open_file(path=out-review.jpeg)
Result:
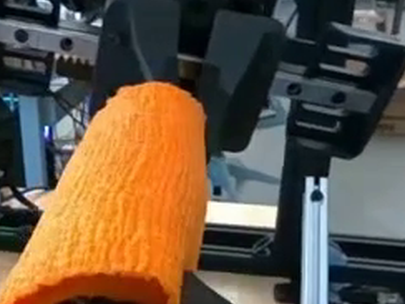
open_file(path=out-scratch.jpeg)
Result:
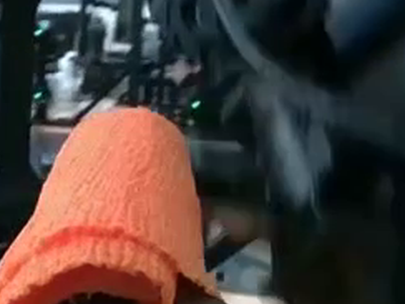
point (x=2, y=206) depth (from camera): 50.1 cm
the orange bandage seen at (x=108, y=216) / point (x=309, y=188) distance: 15.2 cm
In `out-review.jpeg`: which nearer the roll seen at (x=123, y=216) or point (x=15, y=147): the roll seen at (x=123, y=216)
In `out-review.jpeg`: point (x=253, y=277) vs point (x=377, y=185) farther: point (x=377, y=185)
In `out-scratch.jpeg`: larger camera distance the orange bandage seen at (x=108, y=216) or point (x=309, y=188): point (x=309, y=188)
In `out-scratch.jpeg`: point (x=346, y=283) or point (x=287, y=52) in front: point (x=346, y=283)
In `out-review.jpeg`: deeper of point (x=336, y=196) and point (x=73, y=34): point (x=336, y=196)
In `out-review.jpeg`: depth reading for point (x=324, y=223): 51.3 cm
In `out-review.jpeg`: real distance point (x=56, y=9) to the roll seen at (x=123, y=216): 15.6 cm
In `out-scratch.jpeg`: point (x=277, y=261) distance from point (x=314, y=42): 11.1 cm
